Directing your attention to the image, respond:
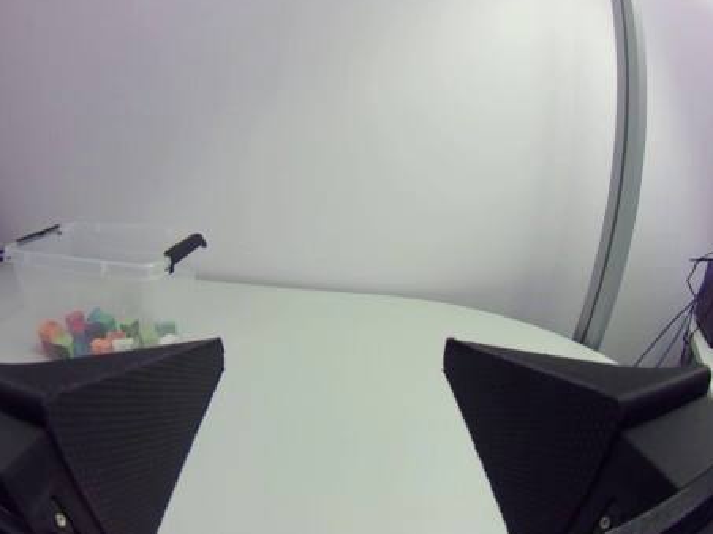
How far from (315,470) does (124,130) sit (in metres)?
0.812

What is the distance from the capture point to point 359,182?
75.5cm

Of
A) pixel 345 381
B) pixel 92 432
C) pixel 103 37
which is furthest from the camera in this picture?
pixel 103 37

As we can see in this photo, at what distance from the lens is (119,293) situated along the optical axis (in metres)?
0.349

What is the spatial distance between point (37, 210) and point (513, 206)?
1278mm

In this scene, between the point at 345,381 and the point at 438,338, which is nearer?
the point at 345,381

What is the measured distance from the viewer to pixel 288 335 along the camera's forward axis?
0.597 metres

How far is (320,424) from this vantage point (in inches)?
15.64

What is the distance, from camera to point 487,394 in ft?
0.281

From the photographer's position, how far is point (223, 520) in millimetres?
245

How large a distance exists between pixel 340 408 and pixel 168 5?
901 mm

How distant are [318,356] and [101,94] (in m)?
0.794

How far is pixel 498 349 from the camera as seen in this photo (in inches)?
3.49

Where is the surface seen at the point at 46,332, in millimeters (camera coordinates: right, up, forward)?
(-446, -101, 371)

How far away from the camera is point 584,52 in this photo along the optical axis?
668 millimetres

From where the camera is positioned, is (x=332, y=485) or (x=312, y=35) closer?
(x=332, y=485)

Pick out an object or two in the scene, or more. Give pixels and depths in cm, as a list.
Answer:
- container [101, 274]: 32.8 cm

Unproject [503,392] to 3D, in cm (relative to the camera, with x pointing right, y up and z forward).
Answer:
(3.6, -3.1, 7.9)
